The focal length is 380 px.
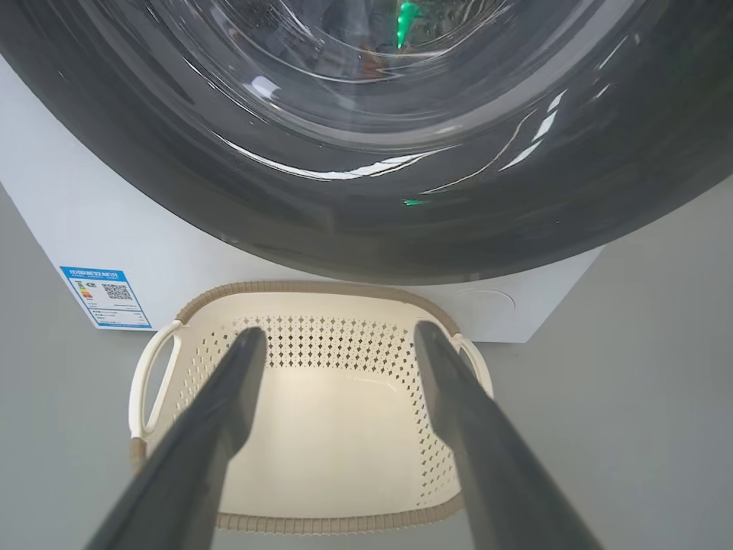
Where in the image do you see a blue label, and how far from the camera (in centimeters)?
(107,296), 40.8 centimeters

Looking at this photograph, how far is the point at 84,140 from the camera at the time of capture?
242mm

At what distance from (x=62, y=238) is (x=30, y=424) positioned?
21.5 cm

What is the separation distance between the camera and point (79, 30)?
199 mm

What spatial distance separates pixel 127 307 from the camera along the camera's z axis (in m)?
0.424

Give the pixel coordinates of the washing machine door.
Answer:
(352,207)

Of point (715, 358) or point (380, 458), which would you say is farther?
point (715, 358)

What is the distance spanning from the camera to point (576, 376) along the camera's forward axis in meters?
0.521

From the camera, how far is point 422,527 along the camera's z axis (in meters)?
0.369

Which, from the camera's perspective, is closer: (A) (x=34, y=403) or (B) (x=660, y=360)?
(A) (x=34, y=403)

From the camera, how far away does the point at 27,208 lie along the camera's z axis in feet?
1.025

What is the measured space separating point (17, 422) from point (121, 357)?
0.119m

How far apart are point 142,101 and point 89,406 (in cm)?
35.6

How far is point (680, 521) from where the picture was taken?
405 millimetres

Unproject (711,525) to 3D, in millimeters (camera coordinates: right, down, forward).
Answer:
(378, 275, 405)

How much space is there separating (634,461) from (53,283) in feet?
2.611

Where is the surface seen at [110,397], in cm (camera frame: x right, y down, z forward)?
(-29.5, 14.2, 41.5)

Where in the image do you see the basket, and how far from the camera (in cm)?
(312, 290), 39.9 cm

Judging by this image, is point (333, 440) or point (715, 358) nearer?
point (333, 440)

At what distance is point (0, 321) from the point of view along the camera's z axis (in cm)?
45.5
